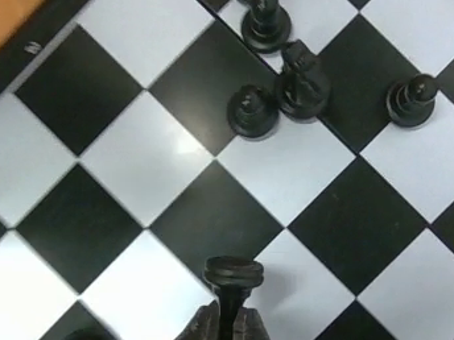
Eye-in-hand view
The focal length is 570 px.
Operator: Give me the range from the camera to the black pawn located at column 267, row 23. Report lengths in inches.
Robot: 6.5 inches
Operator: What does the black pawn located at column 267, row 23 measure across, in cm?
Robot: 1.5 centimetres
